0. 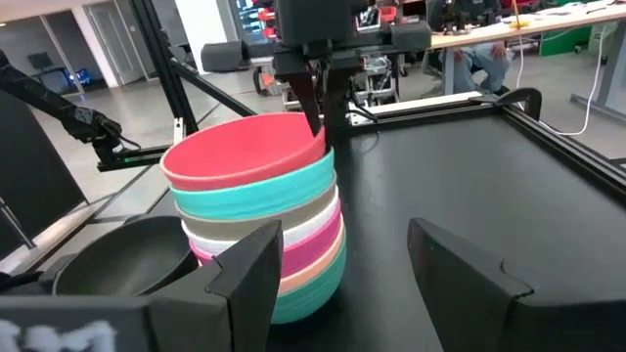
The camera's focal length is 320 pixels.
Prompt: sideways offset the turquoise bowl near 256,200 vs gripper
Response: left by 5.3 centimetres

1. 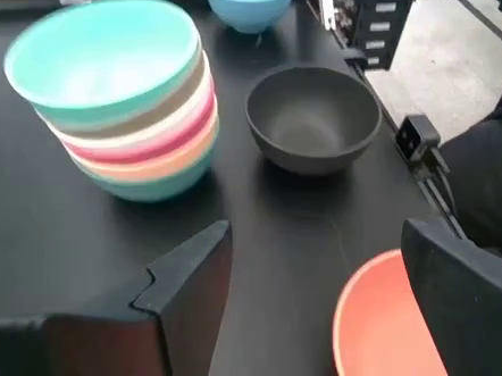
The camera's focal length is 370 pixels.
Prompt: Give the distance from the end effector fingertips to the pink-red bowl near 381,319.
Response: 23.6 centimetres

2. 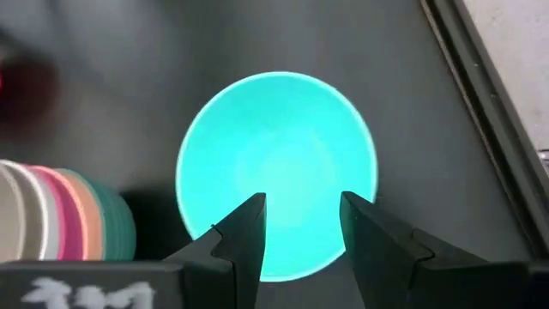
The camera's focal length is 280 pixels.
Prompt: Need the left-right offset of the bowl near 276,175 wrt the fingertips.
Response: left by 1.1 centimetres

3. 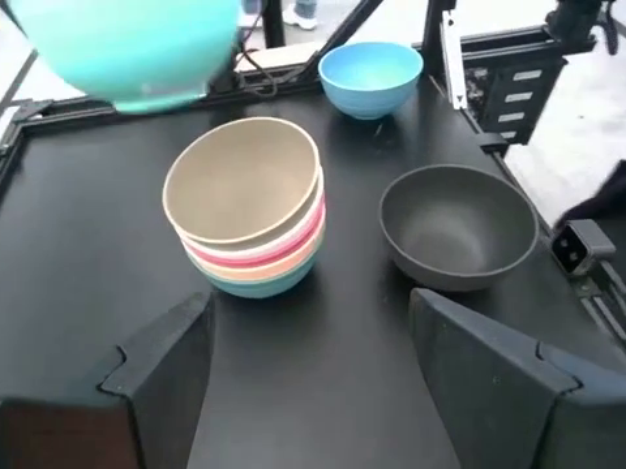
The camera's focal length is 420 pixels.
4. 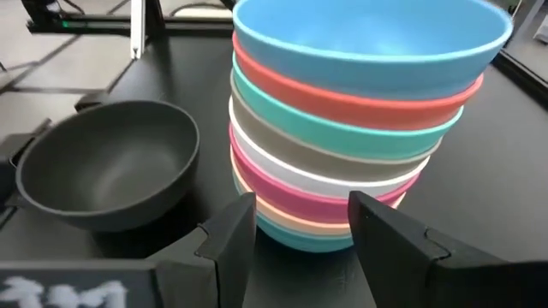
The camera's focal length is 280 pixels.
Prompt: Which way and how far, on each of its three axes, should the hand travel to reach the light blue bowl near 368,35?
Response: right by 6.6 centimetres, up by 6.9 centimetres, forward by 15.3 centimetres

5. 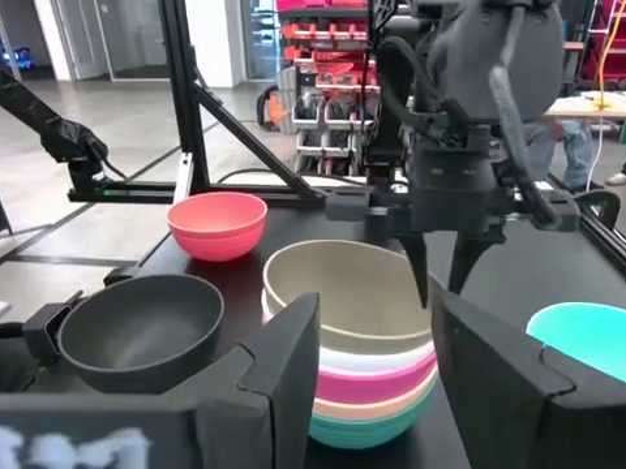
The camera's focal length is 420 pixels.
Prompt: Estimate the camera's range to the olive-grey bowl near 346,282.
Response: 40.3 centimetres

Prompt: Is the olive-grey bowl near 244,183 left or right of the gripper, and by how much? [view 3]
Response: left by 4.5 centimetres

